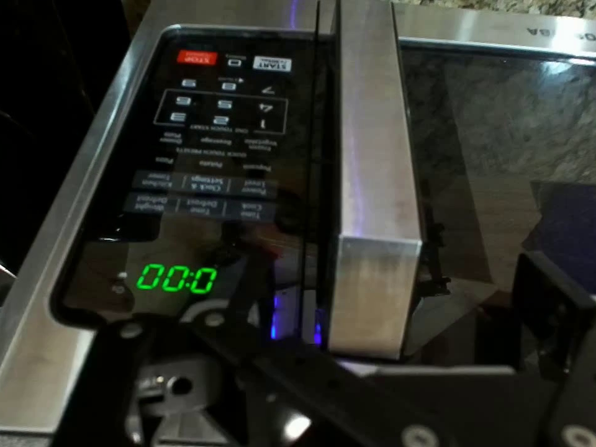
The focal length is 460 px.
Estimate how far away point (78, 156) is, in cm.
19.0
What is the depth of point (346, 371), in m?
0.087
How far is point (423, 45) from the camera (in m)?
0.262
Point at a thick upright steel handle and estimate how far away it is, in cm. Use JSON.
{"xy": [377, 143], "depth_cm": 15.1}
